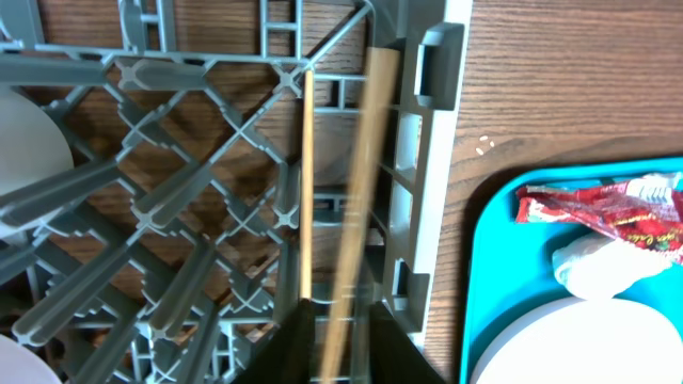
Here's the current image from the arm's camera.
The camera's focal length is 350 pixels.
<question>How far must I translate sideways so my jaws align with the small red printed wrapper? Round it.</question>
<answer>20 cm to the right</answer>
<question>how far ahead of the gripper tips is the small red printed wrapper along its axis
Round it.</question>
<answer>Around 14 cm</answer>
